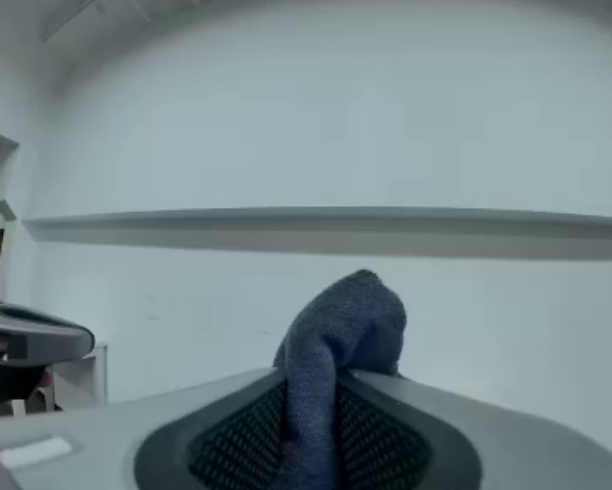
Operator: I'd like the distance from the camera to the spot at pixel (306,221). Use centimeters.
Robot: Roughly 107.8 centimeters.
Operator: Depth of the spot at pixel (130,352) from the viewer (centimeters)?
Robot: Approximately 121.4 centimeters.
Operator: What is the Euclidean distance between the spot at pixel (306,221) and the spot at pixel (269,274) (centimeters)?
Robot: Approximately 27.6 centimeters.
Operator: Checking: how far is the spot at pixel (252,171) from my camera right now (centimeters)?
Robot: Depth: 99.2 centimeters.
Operator: Depth-wise, which is further back, the spot at pixel (380,173) or the spot at pixel (320,26)?
Robot: The spot at pixel (320,26) is further away.
Operator: The spot at pixel (130,352) to the spot at pixel (252,171), how far (centimeters)?
Robot: 118.1 centimeters or so.
